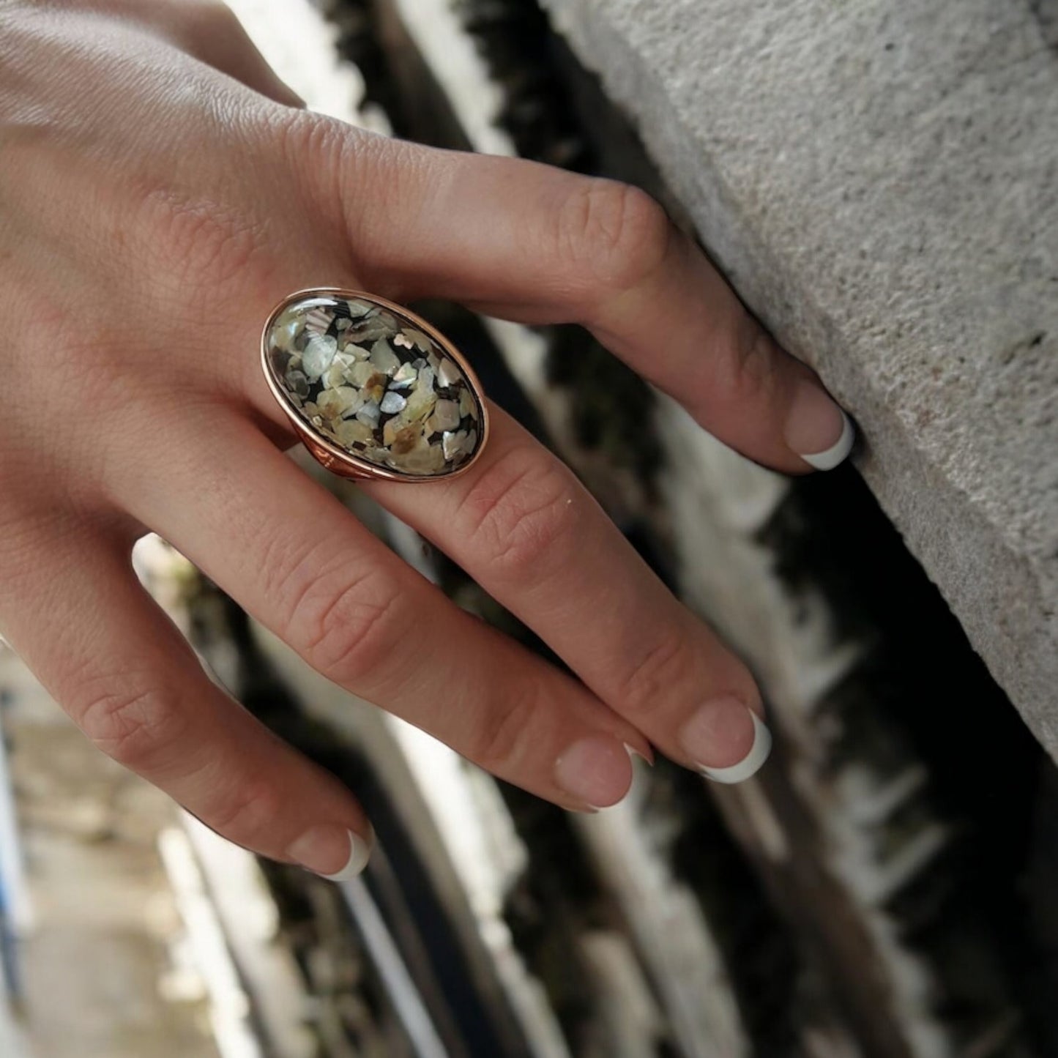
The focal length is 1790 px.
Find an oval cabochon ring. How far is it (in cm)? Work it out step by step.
Position in the image: (373, 387)
Edge pixels: (270, 318), (475, 457)
Span in the image = √((475 − 270)² + (457 − 318)²) = 248 px
Real span ≈ 2.9 cm
Distance = focal length × real span ÷ span in the image = 1790 × 2.9 ÷ 248 = 20.9 cm
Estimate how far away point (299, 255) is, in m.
0.221
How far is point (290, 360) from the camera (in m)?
0.209
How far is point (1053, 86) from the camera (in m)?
0.203
